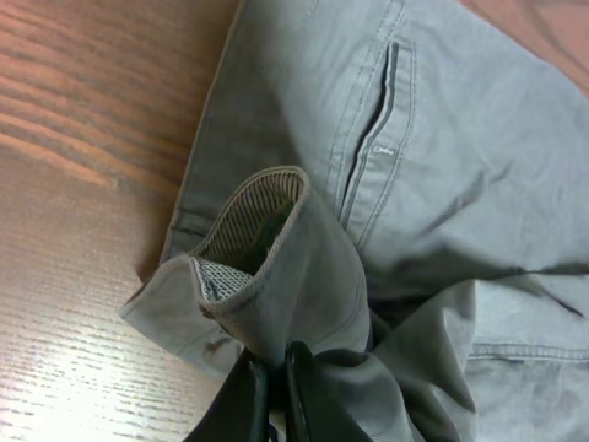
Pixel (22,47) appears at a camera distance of twenty-one centimetres.
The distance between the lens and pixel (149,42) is twenty-three centimetres.
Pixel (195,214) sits twenty-four centimetres from the camera.
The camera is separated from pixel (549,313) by thirty-two centimetres.
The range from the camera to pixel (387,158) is twenty-eight centimetres.
